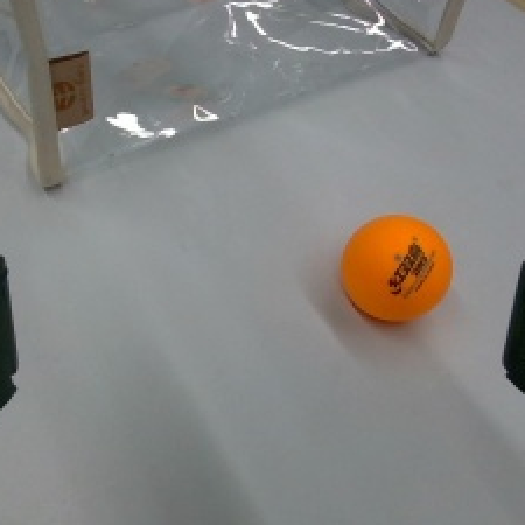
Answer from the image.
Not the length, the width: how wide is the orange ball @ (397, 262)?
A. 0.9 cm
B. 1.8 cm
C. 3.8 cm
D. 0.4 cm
C
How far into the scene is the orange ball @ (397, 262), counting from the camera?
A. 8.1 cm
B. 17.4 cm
B
